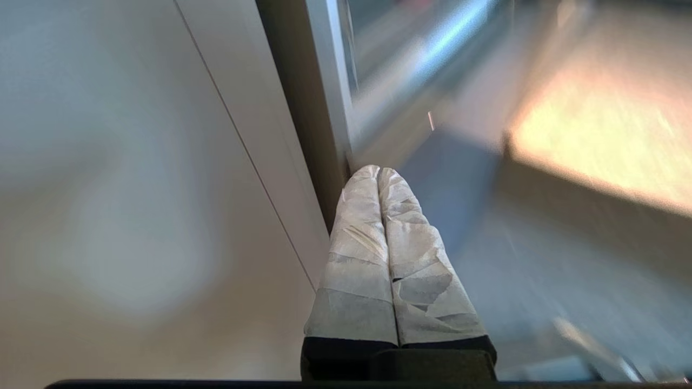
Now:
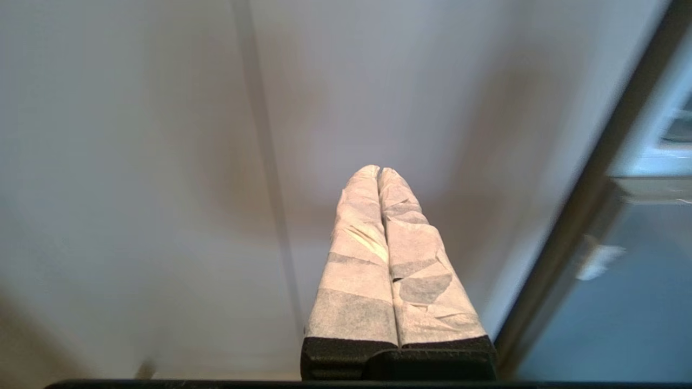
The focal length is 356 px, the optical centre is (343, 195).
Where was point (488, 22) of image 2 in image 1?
out of view
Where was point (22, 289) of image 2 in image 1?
out of view
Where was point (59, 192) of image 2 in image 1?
out of view
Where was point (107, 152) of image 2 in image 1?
out of view
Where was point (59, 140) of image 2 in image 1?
out of view
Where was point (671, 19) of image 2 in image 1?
out of view
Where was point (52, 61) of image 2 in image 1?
out of view
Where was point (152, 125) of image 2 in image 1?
out of view
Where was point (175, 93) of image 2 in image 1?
out of view
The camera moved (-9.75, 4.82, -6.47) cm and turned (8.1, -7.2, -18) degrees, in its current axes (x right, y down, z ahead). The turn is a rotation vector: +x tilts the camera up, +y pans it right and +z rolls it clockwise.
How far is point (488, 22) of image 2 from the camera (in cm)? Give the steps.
Same point in image 1: out of view, so can't triangulate
Depth by eye ≈ 44.0 cm
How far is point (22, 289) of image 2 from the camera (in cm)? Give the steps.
Same point in image 1: out of view, so can't triangulate
Depth by eye ≈ 68.1 cm
